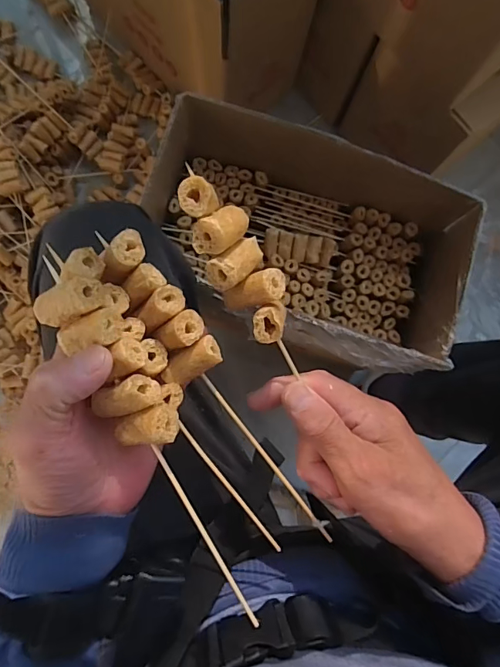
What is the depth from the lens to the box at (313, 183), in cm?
56.1
